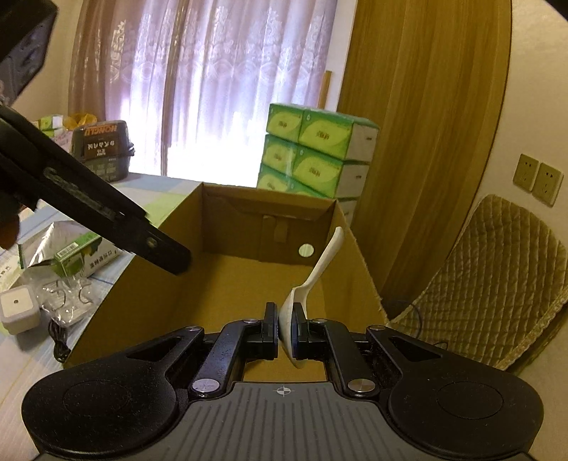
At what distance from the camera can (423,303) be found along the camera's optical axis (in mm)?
748

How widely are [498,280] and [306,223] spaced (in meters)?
0.485

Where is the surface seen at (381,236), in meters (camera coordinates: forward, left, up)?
(0.772, -0.300, 0.028)

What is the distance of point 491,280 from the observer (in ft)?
1.602

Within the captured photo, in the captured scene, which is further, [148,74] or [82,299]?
[148,74]

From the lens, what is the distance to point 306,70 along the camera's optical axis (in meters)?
1.199

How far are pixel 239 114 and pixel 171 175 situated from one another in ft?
1.908

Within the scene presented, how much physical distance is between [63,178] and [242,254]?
0.362 metres

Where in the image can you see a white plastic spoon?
[316, 273]

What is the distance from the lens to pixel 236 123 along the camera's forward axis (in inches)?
55.12

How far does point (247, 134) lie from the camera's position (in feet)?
4.682

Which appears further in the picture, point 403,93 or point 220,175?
point 220,175

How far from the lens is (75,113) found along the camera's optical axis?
49.44 inches

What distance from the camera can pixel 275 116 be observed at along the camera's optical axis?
58.4 cm

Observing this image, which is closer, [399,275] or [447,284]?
[447,284]

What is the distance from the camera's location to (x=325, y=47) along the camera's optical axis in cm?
111.1

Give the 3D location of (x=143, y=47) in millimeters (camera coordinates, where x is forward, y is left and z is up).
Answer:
(1104, 844, 1201)

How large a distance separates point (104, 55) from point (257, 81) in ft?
3.689
